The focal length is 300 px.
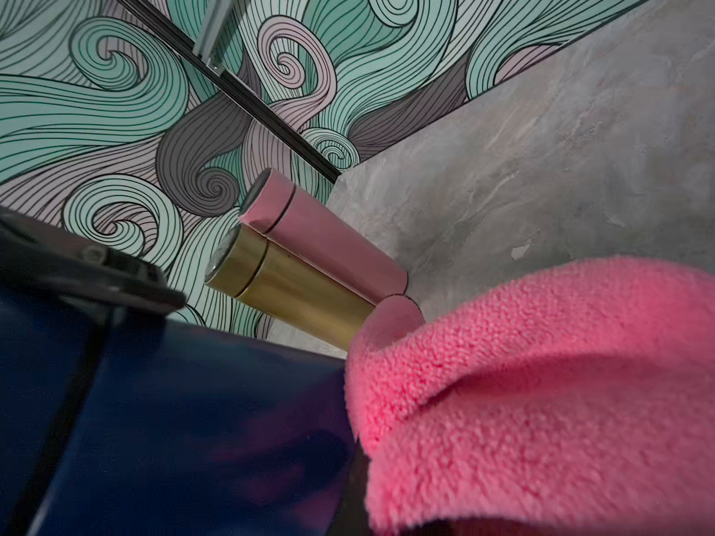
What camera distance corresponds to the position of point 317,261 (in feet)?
1.181

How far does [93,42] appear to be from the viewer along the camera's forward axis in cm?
60.7

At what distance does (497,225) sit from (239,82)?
2.321 ft

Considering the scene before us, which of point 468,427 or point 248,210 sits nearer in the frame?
point 468,427

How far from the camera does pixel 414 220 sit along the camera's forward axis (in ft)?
1.587

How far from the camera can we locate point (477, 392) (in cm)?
7.1

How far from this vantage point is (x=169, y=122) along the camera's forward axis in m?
0.678

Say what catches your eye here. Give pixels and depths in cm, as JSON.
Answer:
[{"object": "gold thermos", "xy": [292, 288], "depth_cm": 31.4}, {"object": "pink thermos", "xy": [328, 236], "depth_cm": 35.2}]

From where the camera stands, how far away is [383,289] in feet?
1.323

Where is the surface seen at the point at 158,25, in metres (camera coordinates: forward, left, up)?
(0.651, 0.404, 0.463)

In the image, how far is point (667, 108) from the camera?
0.847ft

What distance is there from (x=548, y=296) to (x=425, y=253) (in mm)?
360

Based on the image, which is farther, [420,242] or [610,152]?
[420,242]

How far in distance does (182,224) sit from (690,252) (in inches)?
31.10

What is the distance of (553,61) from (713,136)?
0.842 feet

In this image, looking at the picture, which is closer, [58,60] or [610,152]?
[610,152]

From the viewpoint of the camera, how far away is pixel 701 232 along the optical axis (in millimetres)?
201

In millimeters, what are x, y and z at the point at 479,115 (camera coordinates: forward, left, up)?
(484, -205, 238)
